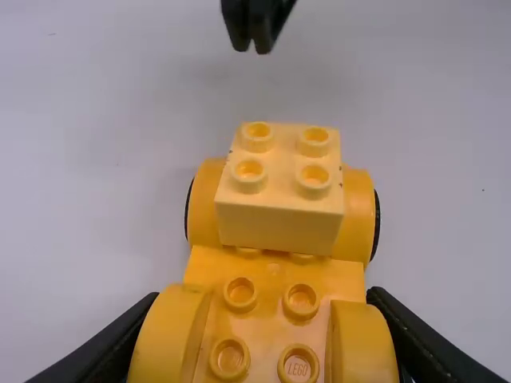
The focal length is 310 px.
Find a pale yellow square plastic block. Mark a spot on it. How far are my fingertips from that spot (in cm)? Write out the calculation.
Where the fingertips would meet: at (263, 307), depth ≈ 9.5 cm
Pale yellow square plastic block: at (279, 199), depth ≈ 7.7 cm
Forward = object depth - fingertip depth = 7.7 - 9.5 = -1.8 cm
Right of the fingertips ≈ 0.4 cm
Down from the fingertips ≈ -3.3 cm
Distance = √(forward² + right² + down²) = √((-1.8)² + 0.4² + (-3.3)²) = 3.8 cm
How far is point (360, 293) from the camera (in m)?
0.086
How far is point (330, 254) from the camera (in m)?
0.086
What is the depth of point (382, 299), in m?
0.083
